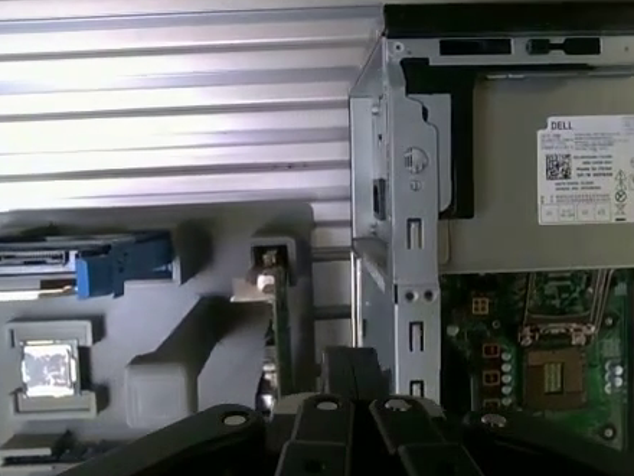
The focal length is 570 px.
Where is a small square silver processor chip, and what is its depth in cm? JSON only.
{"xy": [51, 362], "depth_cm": 36.3}
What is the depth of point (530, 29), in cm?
21.1
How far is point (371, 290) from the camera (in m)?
0.284
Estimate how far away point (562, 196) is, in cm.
22.4
